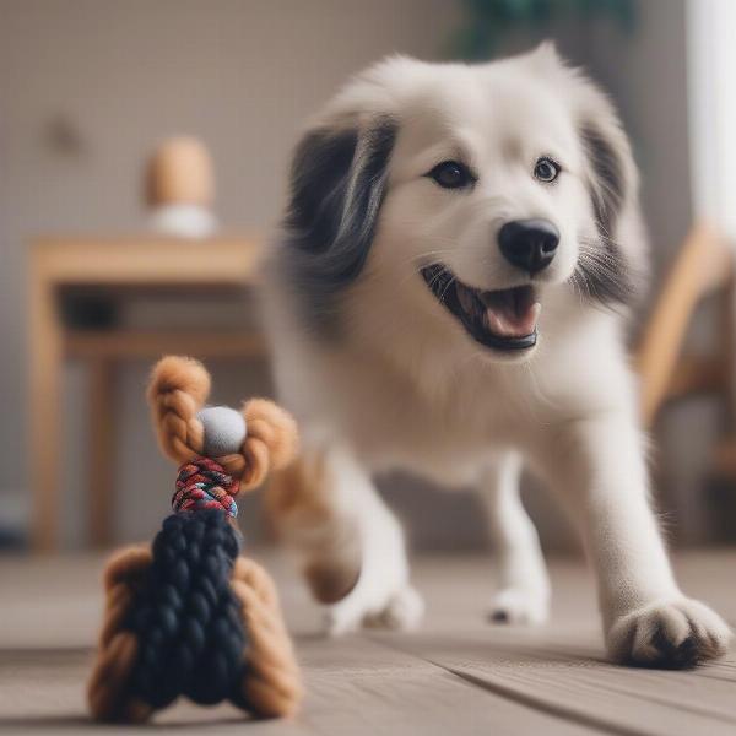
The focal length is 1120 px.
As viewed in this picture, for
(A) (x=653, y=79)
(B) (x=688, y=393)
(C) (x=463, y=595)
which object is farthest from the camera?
(A) (x=653, y=79)

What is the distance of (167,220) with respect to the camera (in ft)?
10.1

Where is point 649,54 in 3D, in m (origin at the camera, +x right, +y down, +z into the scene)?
(0.84, -0.93, 3.34)

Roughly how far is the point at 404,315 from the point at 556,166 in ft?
0.72

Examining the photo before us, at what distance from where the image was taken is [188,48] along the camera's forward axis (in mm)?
3771

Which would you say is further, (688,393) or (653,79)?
(653,79)

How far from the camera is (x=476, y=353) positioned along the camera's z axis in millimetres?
1083

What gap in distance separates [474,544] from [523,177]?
7.53 ft

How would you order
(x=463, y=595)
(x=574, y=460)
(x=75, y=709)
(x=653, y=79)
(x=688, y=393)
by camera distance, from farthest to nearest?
(x=653, y=79)
(x=688, y=393)
(x=463, y=595)
(x=574, y=460)
(x=75, y=709)

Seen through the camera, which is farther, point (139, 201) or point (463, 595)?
point (139, 201)

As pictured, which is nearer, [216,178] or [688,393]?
[688,393]

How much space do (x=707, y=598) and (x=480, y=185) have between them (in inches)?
29.2

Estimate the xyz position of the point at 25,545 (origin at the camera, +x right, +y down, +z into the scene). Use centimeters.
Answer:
(-106, 55, 348)

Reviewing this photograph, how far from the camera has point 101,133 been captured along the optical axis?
3730 mm

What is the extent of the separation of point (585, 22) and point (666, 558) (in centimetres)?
287

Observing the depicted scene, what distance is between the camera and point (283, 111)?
12.4 ft

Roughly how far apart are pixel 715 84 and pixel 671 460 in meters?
1.05

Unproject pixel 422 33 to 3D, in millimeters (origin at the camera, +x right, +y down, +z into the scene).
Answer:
(184, -1125, 3777)

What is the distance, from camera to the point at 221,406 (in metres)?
0.75

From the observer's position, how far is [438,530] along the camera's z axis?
3.59 m

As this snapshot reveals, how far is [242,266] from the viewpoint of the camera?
9.32 ft

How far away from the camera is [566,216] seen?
1.11 m

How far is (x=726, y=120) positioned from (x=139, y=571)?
2746 millimetres
